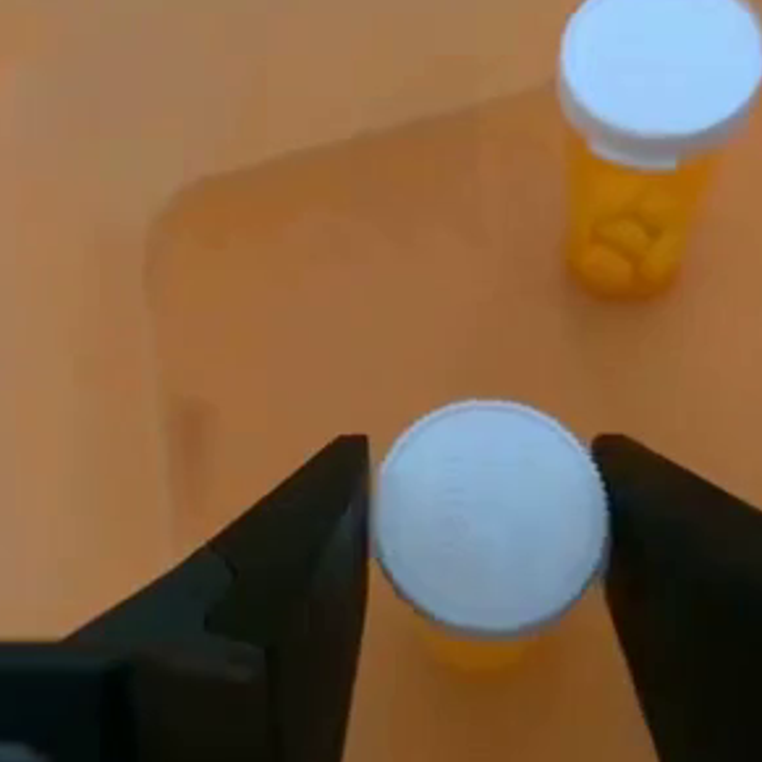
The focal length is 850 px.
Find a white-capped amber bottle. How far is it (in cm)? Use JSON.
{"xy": [488, 504], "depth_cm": 9.1}
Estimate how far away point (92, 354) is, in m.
0.18
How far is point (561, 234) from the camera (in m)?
0.17
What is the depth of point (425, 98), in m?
0.19
